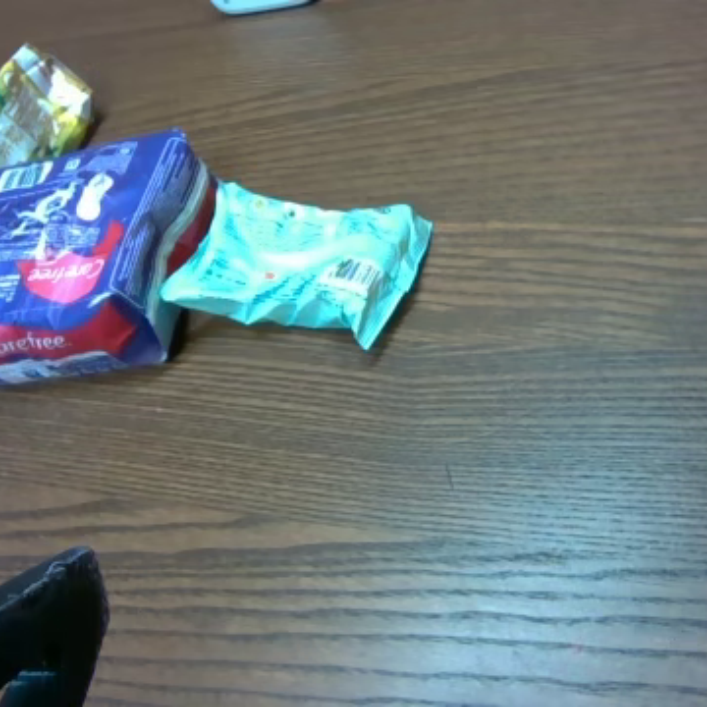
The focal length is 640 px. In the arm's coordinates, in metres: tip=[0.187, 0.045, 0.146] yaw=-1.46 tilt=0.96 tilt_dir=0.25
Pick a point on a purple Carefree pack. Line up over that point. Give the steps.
Purple Carefree pack: pixel (63, 258)
Going straight down, the gripper lands at: (495, 659)
Error right in the picture ≈ -0.191 m
Error up in the picture ≈ 0.170 m
Picture right, in the arm's axes = (cos(yaw), sin(yaw)) = (cos(-1.46), sin(-1.46)) = (0.111, -0.994)
Picture up, in the arm's axes = (-sin(yaw), cos(yaw)) = (0.994, 0.111)
Move = error right × picture right + error up × picture up = -0.191 × (0.111, -0.994) + 0.170 × (0.994, 0.111) = (0.148, 0.209) m
New position = tip + move = (0.187, 0.045) + (0.148, 0.209) = (0.335, 0.254) m
Length of the move = √(0.148² + 0.209²) = 0.256 m
Lined up already (within 0.02 m)? 0.256 ≥ 0.02, so no
